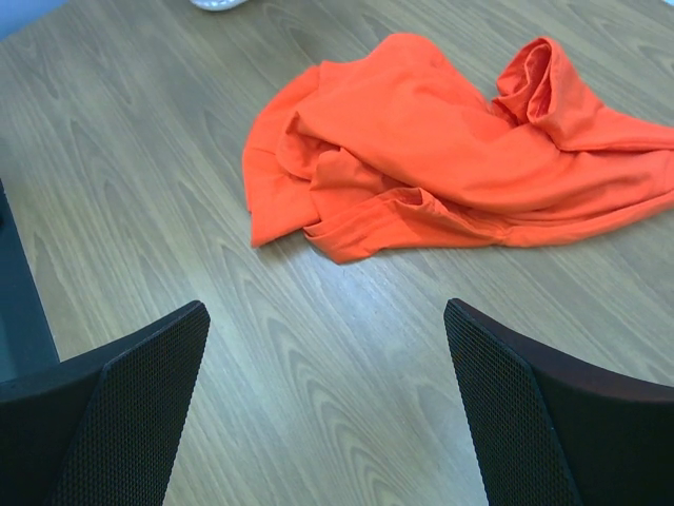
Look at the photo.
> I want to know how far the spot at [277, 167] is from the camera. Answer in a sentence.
That's 398 mm.
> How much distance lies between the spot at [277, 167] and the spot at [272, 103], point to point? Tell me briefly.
Around 87 mm, point to point.
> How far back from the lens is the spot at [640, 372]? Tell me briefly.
Roughly 300 mm from the viewpoint.
